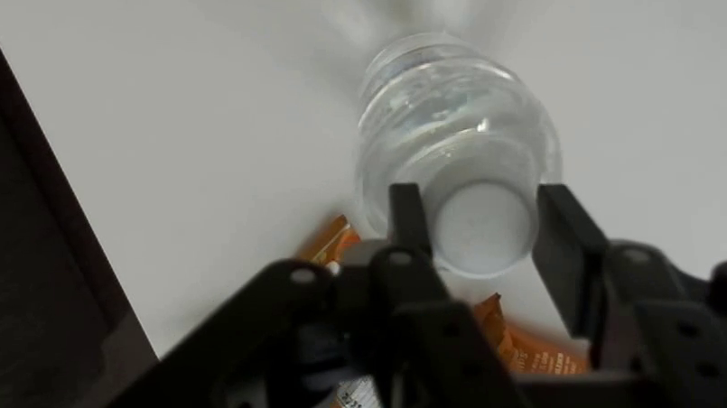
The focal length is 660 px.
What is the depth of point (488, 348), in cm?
9.4
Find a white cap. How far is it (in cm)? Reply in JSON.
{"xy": [485, 216], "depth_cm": 15.6}
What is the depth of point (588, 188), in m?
0.35
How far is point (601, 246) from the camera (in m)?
0.13
